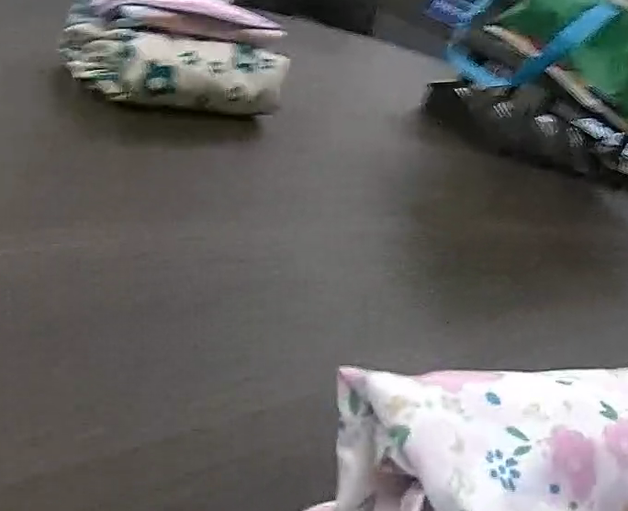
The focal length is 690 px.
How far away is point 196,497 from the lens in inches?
7.69

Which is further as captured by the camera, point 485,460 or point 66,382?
point 66,382

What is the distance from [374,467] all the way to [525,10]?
2.670 ft

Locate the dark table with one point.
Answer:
[44,280]

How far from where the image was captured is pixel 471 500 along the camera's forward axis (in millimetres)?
134

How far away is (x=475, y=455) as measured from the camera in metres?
0.14

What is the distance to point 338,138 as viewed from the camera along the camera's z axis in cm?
61.8

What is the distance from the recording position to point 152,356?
250 mm

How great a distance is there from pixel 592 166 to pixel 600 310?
0.51m

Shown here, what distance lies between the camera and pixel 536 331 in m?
0.40

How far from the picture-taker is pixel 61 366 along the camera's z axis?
228 millimetres

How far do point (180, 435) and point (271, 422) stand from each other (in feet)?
0.12

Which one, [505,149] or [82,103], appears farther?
[505,149]

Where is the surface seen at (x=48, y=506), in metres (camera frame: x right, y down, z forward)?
(-0.077, 0.066, 0.173)

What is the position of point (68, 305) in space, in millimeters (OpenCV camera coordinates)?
(-98, 16, 261)

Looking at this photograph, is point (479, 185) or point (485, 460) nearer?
point (485, 460)

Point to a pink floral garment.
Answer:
(559, 482)

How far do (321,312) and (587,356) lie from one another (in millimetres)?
187

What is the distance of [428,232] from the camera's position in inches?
18.86
